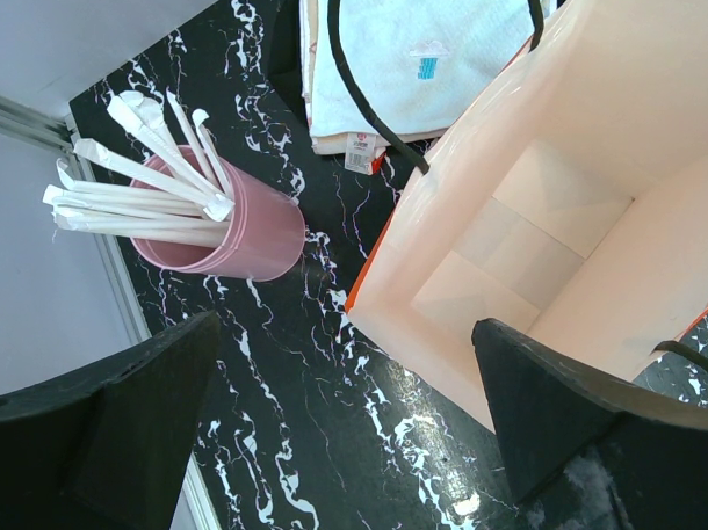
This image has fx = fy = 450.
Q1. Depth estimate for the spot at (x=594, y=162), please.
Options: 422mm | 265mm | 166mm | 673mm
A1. 422mm

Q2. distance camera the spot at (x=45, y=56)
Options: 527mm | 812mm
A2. 527mm

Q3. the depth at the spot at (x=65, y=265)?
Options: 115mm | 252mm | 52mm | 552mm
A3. 552mm

